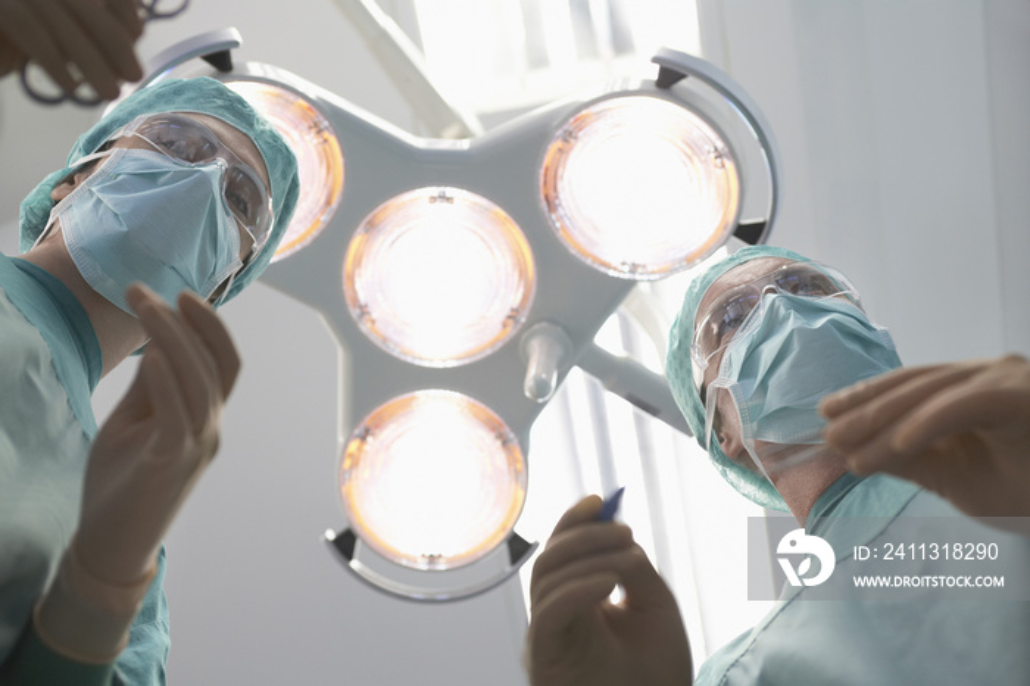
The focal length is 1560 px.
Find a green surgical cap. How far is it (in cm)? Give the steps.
Position in the image: (193, 103)
Opposite edges: (22, 200), (293, 156)
Size in the image = √((293 − 22)² + (200 − 156)²) = 275 px
Physical size ≈ 23.8 cm
Distance from the camera = focal length × physical size / size in the image = 1560 × 23.8 / 275 = 135.0 cm
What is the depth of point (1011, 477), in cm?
91.0
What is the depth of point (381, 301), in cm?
128.2
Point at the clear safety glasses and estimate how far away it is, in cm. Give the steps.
Position in the image: (751, 296)
Opposite edges: (690, 345), (833, 268)
Size in the image = √((833 − 690)² + (345 − 268)²) = 162 px
Physical size ≈ 14.4 cm
Distance from the camera = focal length × physical size / size in the image = 1560 × 14.4 / 162 = 138.7 cm
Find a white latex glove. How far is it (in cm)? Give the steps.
Position in the image: (143, 465)
Opposite edges: (72, 654), (205, 303)
Size in the image = √((205 − 72)² + (654 − 303)²) = 375 px
Physical size ≈ 22.0 cm
Distance from the camera = focal length × physical size / size in the image = 1560 × 22.0 / 375 = 91.5 cm
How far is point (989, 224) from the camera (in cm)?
154.0
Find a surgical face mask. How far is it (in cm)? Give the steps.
Position in the image: (150, 227)
Opposite edges: (50, 212), (239, 240)
Size in the image = √((239 − 50)² + (240 − 212)²) = 191 px
Physical size ≈ 15.1 cm
Distance from the camera = focal length × physical size / size in the image = 1560 × 15.1 / 191 = 123.3 cm
